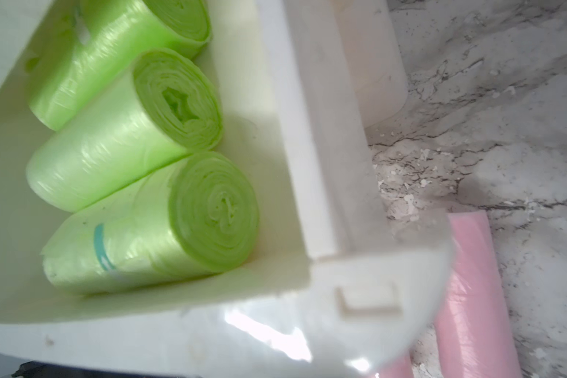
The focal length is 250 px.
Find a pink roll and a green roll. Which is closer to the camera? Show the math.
Pink roll: pixel (479, 365), depth ≈ 16.7 cm
Green roll: pixel (151, 120), depth ≈ 10.2 cm
Comparison: 10.2 < 16.7
Closer: green roll
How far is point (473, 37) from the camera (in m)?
0.220
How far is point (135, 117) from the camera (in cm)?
10.3
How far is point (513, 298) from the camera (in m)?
0.196
